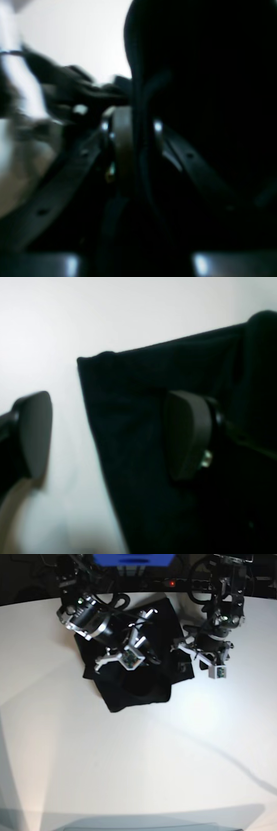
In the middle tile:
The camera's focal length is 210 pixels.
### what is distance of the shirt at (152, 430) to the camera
Around 12.1 cm.

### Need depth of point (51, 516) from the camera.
About 11.0 cm from the camera.

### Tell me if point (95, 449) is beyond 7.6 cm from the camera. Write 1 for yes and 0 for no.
1

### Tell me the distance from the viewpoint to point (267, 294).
Around 19.5 cm.

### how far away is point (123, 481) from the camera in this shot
It's roughly 11.1 cm from the lens.

